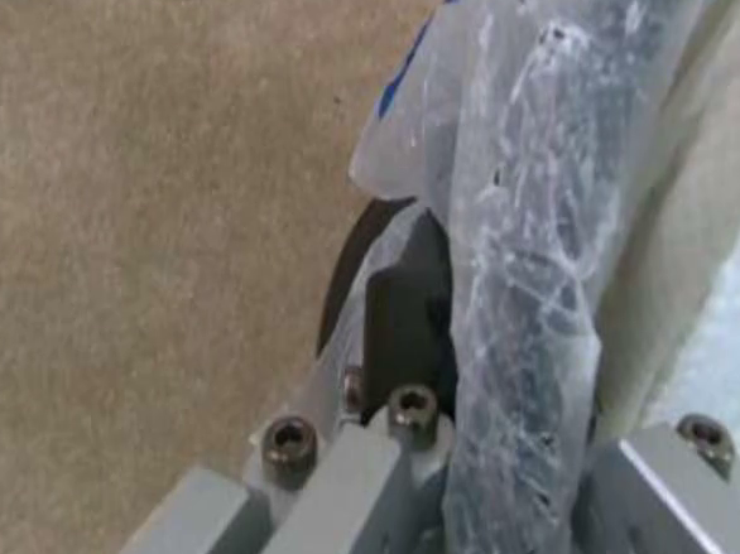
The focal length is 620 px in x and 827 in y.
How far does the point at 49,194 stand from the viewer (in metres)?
0.40

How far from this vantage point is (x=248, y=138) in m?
0.43

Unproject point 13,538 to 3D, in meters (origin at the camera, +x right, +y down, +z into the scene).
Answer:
(-0.200, 0.110, 0.351)

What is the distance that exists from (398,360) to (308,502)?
0.121ft

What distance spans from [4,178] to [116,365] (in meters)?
0.12

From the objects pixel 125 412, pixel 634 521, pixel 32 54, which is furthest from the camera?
pixel 32 54

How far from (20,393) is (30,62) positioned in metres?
0.17

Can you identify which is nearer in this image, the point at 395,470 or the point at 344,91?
the point at 395,470

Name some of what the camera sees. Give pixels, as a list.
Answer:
- clear bag (532, 218)

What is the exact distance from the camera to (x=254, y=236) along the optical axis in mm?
416

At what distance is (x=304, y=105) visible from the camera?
0.45m

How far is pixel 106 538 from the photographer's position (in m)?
0.36

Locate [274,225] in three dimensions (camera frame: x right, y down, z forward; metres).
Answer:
(-0.064, -0.026, 0.421)

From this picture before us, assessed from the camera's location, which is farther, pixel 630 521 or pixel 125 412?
pixel 125 412

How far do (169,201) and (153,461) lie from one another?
0.416 feet

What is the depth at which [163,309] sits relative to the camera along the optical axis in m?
0.40

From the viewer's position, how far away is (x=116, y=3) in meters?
0.44

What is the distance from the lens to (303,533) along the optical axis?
0.08 m
